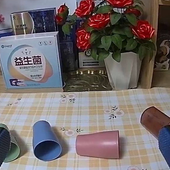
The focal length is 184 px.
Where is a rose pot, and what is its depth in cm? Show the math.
Position in the image: (122, 73)
Edges: (107, 73), (140, 69)
Apparent size = √((140 - 107)² + (73 - 69)²) = 33 px
Actual size ≈ 13.0 cm
Distance = focal length · actual size / apparent size = 184 · 13.0 / 33 = 72.5 cm
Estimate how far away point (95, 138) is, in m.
0.421
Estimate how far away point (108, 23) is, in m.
0.533
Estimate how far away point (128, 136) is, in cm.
49.9
